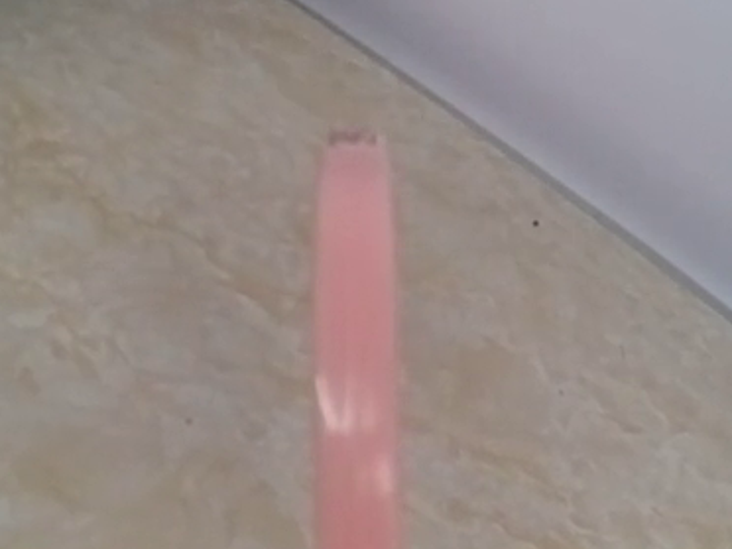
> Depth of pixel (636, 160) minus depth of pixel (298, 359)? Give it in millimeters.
179
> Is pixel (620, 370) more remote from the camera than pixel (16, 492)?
Yes.
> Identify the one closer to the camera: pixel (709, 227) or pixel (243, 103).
pixel (243, 103)
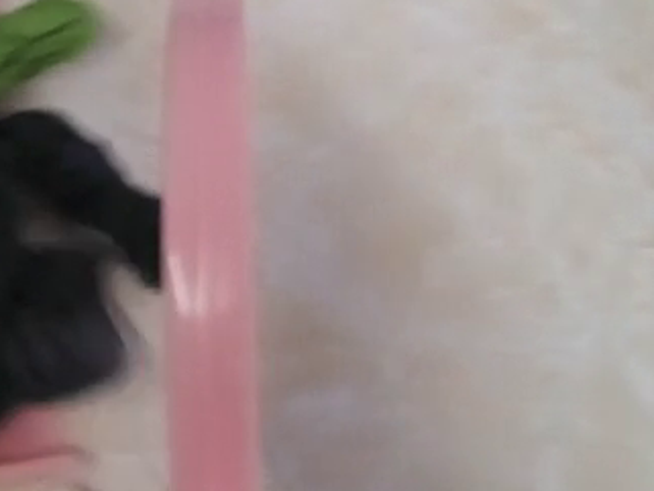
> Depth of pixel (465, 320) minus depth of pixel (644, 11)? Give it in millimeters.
-84
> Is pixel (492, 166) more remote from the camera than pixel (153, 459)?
Yes.
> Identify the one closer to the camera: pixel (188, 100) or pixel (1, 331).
pixel (188, 100)
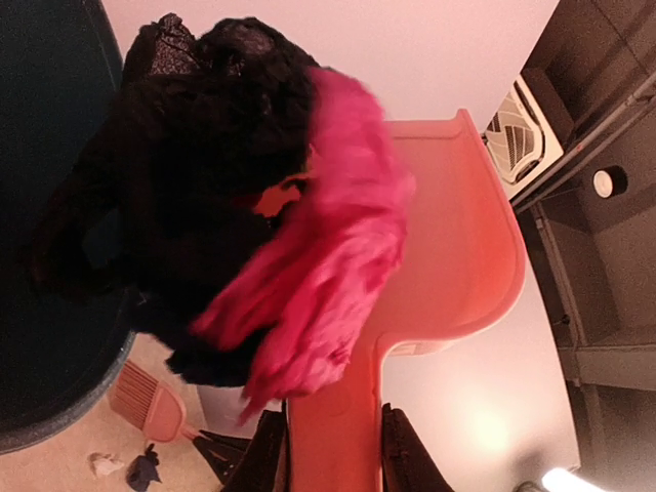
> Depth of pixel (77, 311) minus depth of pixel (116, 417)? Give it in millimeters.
-296
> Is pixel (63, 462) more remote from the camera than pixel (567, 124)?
No.
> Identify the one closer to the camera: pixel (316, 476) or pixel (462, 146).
pixel (316, 476)
